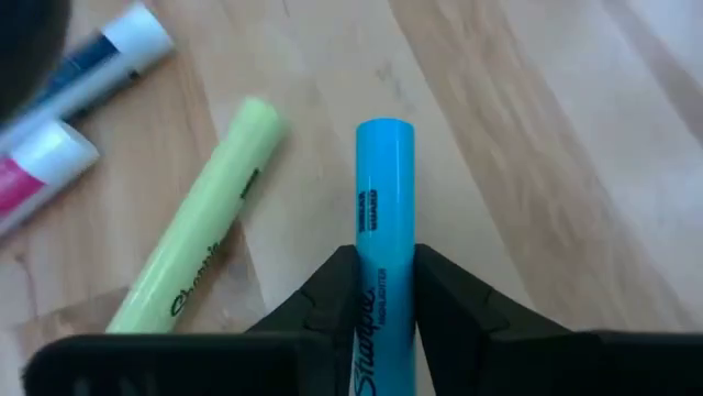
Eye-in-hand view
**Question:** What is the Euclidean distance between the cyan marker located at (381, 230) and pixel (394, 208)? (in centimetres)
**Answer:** 0.7 cm.

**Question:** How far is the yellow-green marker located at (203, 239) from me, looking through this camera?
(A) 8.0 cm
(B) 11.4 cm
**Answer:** B

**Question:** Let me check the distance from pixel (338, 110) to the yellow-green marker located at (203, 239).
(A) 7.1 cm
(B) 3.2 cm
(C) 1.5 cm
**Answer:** A

